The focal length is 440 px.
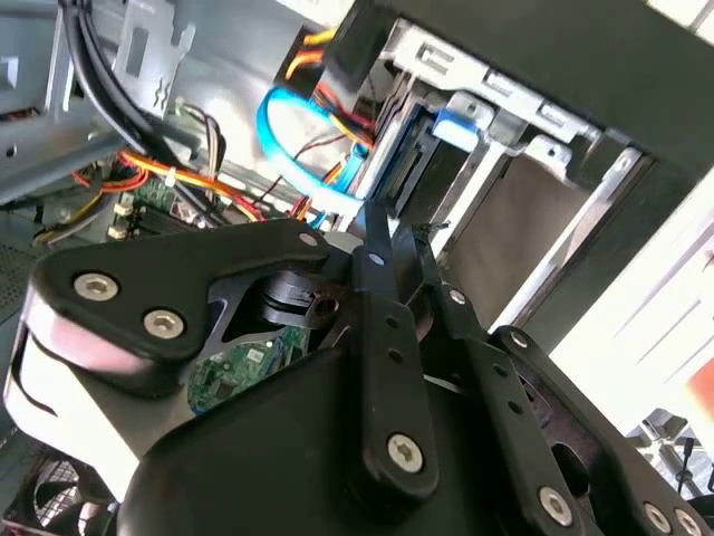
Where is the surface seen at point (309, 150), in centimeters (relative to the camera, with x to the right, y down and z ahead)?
(-3.4, -8.6, 32.9)

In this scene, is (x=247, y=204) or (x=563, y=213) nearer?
(x=563, y=213)

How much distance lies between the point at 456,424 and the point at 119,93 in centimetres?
20.7

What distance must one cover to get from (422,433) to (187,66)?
0.32m

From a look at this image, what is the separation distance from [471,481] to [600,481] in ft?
0.11

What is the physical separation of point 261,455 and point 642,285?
401 mm

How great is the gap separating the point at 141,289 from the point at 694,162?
0.18m

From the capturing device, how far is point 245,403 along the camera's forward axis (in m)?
0.07

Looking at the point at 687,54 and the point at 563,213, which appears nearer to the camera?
the point at 687,54

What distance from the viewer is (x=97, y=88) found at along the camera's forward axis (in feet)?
0.65

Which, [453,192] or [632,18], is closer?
[632,18]

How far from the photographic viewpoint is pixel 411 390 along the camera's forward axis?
0.08 meters

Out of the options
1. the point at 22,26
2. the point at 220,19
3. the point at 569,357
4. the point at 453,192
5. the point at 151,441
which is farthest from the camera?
the point at 569,357

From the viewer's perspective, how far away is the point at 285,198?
1.129 ft

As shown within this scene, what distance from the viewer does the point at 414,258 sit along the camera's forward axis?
139 mm

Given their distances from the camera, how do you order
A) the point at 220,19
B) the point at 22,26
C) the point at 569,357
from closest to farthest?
the point at 22,26 < the point at 220,19 < the point at 569,357

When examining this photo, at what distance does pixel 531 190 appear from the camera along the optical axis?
25.7cm

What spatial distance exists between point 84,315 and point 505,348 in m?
0.09

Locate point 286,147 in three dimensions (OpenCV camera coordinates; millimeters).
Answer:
(-52, -88, 329)

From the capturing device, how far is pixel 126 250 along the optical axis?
0.08 metres

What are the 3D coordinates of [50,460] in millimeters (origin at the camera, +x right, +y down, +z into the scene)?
(-232, 148, 331)

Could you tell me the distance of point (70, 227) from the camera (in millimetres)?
329

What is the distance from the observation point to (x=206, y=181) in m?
0.24
